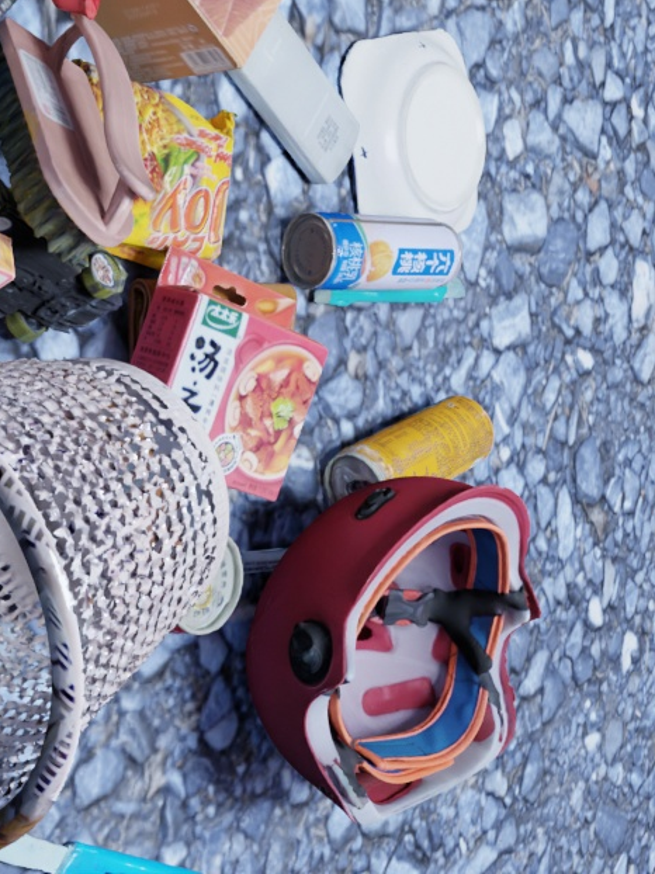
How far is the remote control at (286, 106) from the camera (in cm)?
86.9
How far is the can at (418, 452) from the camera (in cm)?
96.6
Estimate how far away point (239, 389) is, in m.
0.757
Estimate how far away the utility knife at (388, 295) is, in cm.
97.2
